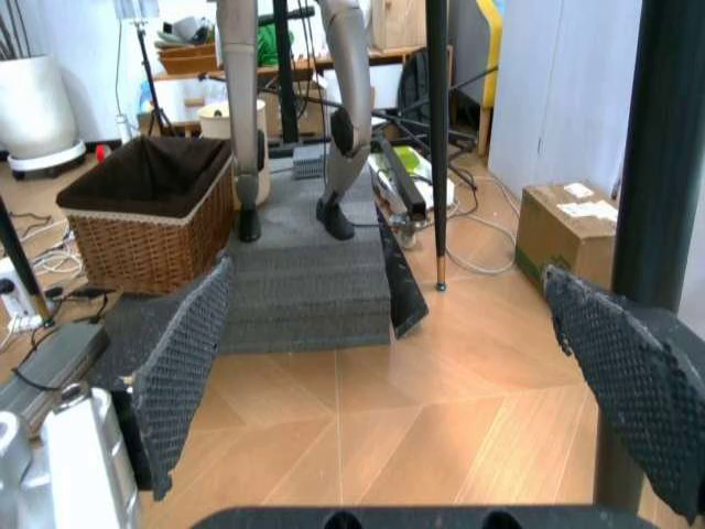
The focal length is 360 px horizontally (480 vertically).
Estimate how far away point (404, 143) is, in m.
2.146
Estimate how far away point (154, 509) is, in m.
0.702
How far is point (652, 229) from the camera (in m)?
0.280
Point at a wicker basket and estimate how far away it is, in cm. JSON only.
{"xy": [154, 208], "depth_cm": 90.6}
